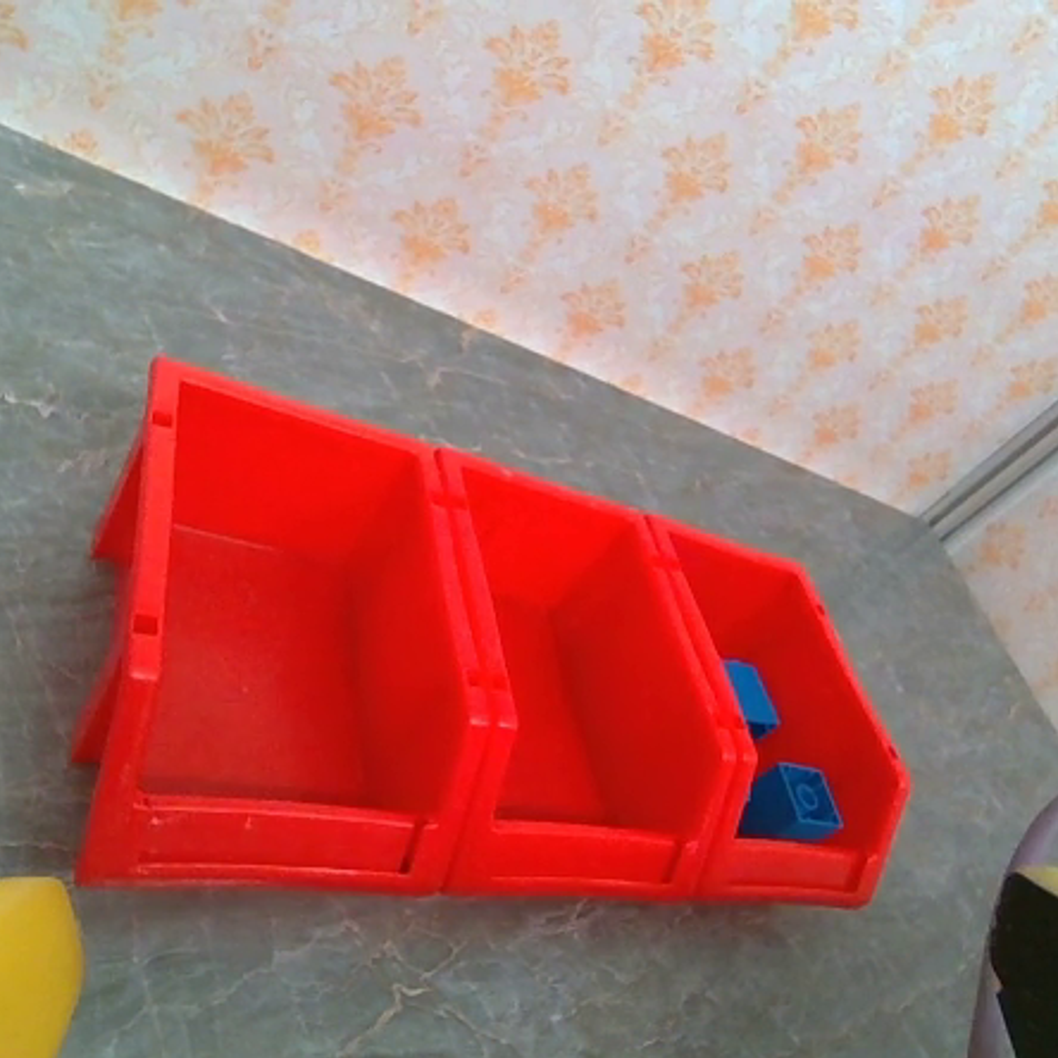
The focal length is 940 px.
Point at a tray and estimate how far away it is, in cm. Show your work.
Position in the image: (279, 839)
Opposite edges: (117, 620), (477, 658)
Apparent span = √((477 - 117)² + (658 - 620)²) = 362 px
Physical span ≈ 12.1 cm
Depth = focal length · physical span / apparent span = 940 · 12.1 / 362 = 31.4 cm
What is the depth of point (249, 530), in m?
0.41
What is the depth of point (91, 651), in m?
0.34
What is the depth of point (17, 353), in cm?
41.5
